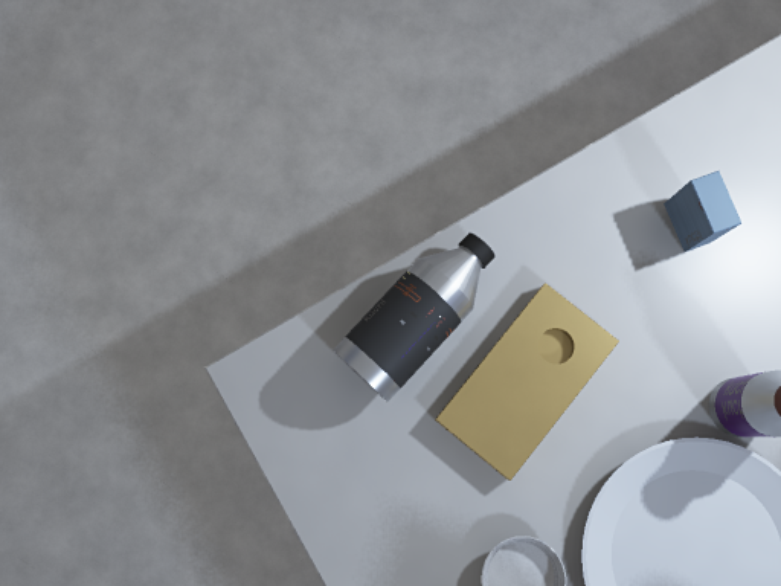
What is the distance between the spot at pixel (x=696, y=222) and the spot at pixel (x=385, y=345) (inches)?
10.9
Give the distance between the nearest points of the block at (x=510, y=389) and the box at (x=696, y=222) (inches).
4.1
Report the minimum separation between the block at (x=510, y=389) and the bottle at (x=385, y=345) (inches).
1.3
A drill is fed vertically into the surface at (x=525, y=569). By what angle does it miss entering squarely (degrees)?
0
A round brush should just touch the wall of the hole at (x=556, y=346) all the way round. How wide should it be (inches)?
1.2
